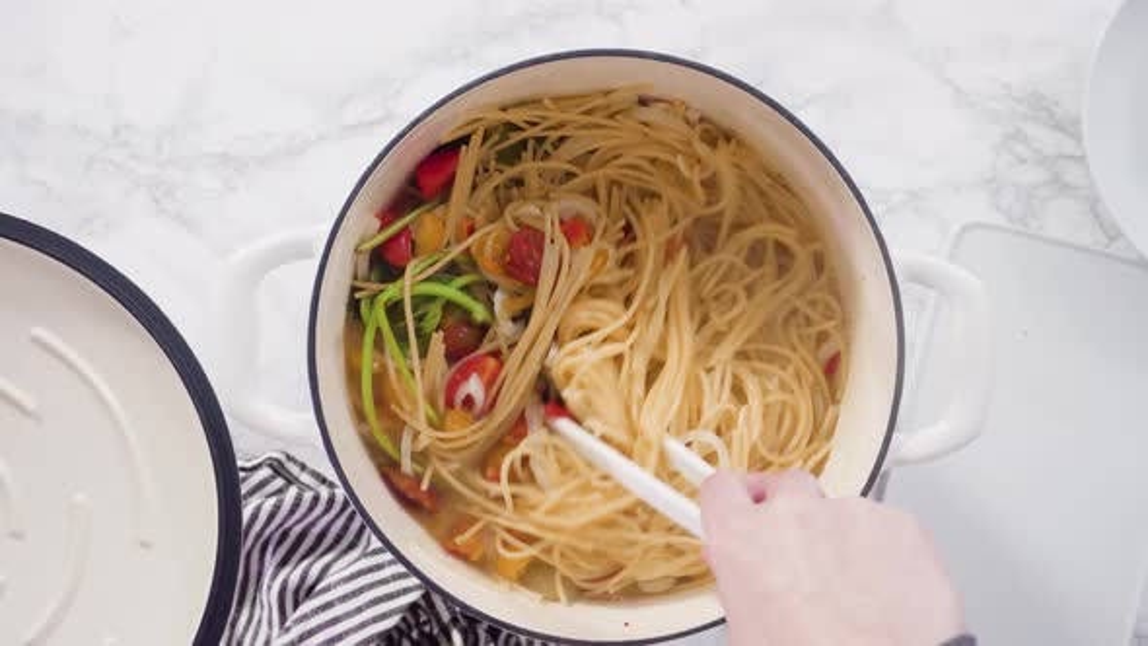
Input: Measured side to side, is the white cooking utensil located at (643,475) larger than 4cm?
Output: no
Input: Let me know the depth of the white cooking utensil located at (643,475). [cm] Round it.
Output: approximately 75cm
